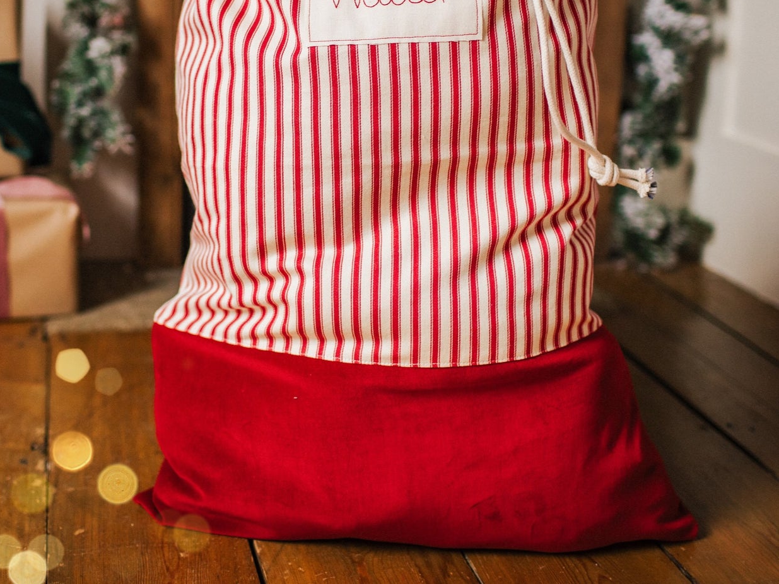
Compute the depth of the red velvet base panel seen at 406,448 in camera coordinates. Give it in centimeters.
Depth: 119.0 centimeters.
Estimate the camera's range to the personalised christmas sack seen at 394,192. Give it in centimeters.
Approximately 119.0 centimeters.
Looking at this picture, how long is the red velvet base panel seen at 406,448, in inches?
17.1 inches.
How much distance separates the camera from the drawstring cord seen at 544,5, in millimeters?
Approximately 1181 millimeters.
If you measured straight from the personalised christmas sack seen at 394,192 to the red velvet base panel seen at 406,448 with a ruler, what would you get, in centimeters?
Looks like 22.0 centimeters.
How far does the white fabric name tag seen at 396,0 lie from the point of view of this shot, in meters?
Roughly 1.171 meters from the viewpoint.
